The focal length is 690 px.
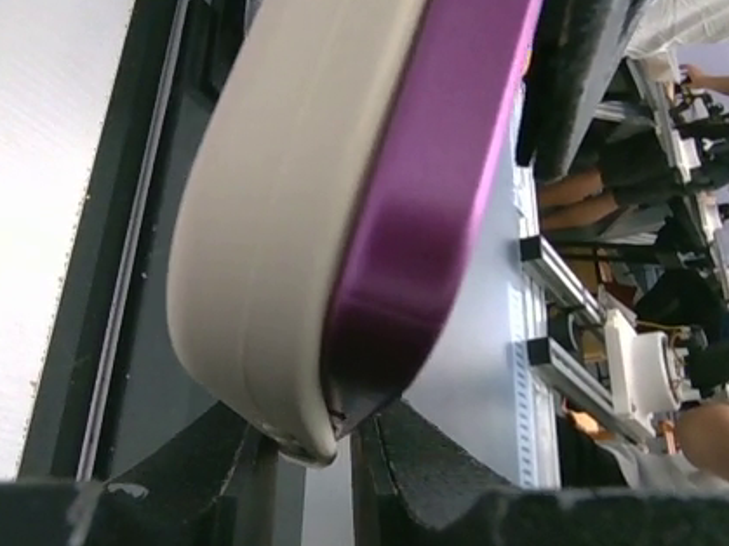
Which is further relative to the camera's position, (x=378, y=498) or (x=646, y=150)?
(x=646, y=150)

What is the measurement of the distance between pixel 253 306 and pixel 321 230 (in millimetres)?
11

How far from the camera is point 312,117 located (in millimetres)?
66

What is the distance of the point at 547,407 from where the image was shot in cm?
78.1

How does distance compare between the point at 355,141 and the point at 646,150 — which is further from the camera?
the point at 646,150

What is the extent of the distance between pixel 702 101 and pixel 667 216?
0.677m

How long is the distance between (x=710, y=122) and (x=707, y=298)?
1.453 m

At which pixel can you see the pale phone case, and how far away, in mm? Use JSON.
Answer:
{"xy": [303, 169], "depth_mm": 65}

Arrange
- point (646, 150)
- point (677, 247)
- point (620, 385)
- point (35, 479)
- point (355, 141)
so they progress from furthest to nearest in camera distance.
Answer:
point (677, 247) → point (646, 150) → point (620, 385) → point (35, 479) → point (355, 141)

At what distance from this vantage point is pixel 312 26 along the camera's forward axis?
67 mm

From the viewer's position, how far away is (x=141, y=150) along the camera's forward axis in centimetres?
33.3

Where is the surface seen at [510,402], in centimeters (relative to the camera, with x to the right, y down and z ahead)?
(14.6, 13.0, 69.3)

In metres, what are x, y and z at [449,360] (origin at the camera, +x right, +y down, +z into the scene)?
(0.071, 0.074, 0.582)

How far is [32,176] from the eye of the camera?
27.3 cm

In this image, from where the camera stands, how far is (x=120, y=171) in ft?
1.041

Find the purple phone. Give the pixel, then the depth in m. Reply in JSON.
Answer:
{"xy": [458, 117], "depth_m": 0.062}

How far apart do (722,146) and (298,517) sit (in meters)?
3.345

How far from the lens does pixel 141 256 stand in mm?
316

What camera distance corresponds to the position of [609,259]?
13.142 feet
